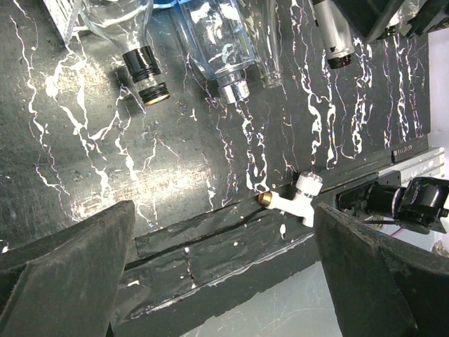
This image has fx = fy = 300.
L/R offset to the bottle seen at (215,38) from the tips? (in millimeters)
11 millimeters left

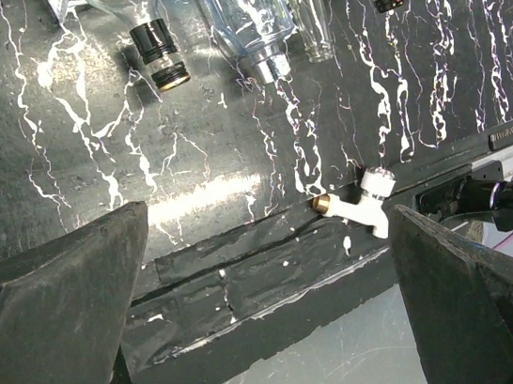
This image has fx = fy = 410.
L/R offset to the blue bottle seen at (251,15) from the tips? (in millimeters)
16 millimeters left

